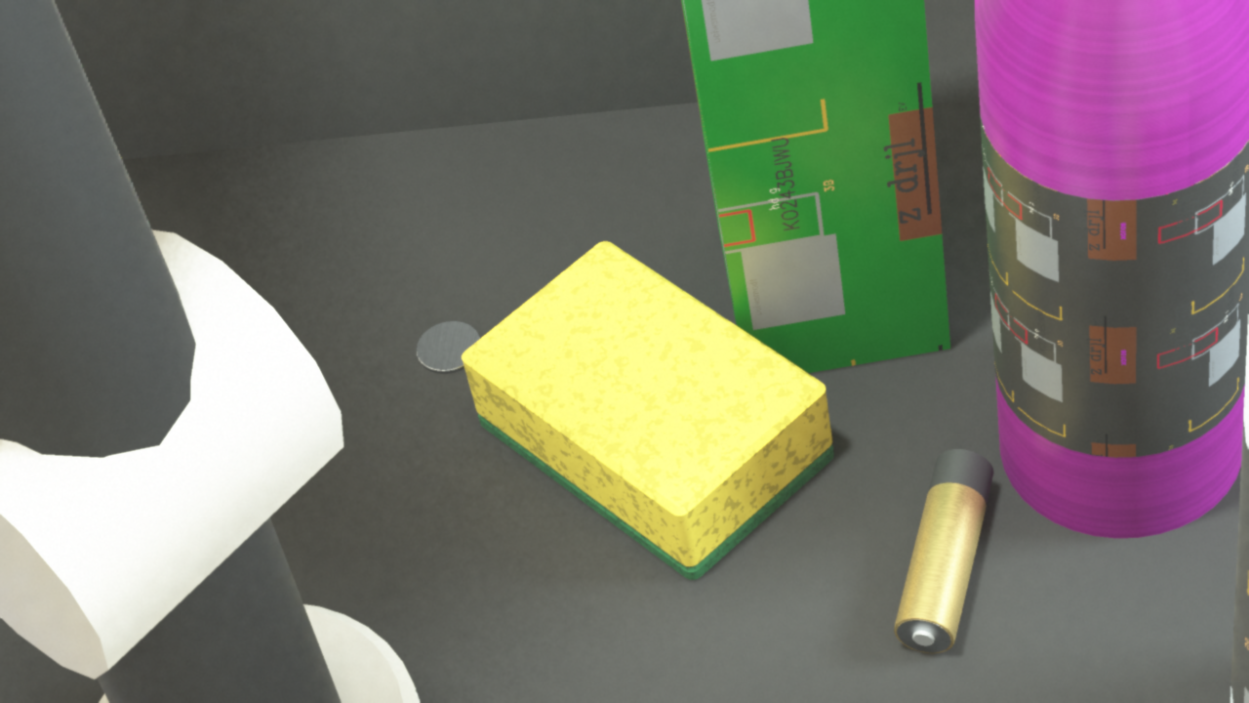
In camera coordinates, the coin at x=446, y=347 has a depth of 93.4 cm.
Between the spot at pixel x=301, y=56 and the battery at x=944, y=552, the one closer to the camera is the battery at x=944, y=552.
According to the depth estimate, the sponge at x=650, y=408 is 86.0 cm from the camera.
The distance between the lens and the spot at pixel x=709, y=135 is 82.1 cm.
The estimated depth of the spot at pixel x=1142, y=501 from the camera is 83.3 cm.
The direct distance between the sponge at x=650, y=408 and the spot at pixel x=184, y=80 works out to 24.0 cm.
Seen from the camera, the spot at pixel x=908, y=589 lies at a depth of 82.6 cm.
